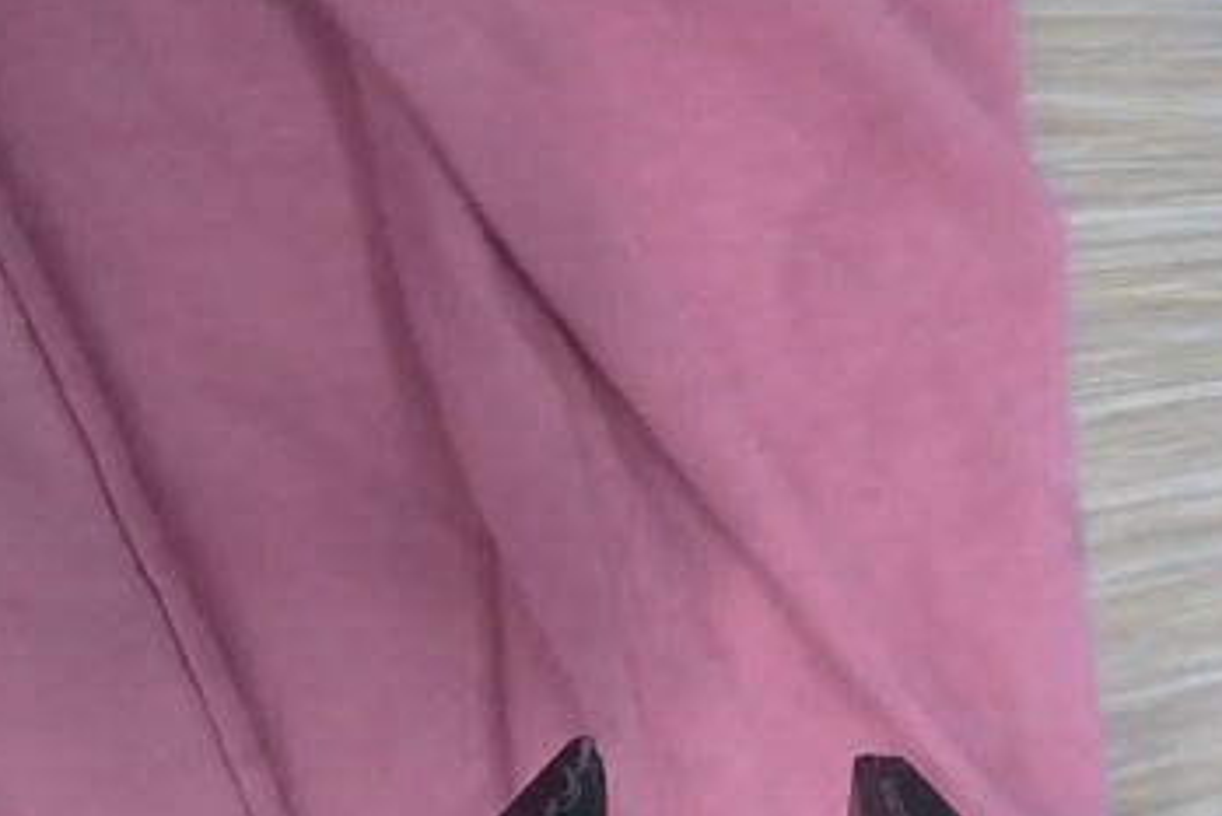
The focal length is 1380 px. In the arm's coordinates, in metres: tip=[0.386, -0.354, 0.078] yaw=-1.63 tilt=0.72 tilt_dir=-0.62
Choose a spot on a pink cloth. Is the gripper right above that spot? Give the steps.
Pink cloth: pixel (348, 281)
Where the gripper would land: (574, 634)
Offset right in the picture ~ -0.028 m
Offset up in the picture ~ 0.050 m
Picture right, in the arm's axes = (cos(yaw), sin(yaw)) = (cos(-1.63), sin(-1.63)) = (-0.059, -0.998)
Picture up, in the arm's axes = (-sin(yaw), cos(yaw)) = (0.998, -0.059)
Move = offset right * picture right + offset up * picture up = -0.028 * (-0.059, -0.998) + 0.050 * (0.998, -0.059) = (0.052, 0.025) m
New position = tip + move = (0.386, -0.354) + (0.052, 0.025) = (0.438, -0.329) m
Length of the move = sqrt(0.052**2 + 0.025**2) = 0.058 m
Lined up (within 0.02 m)? 0.058 >= 0.02, so no
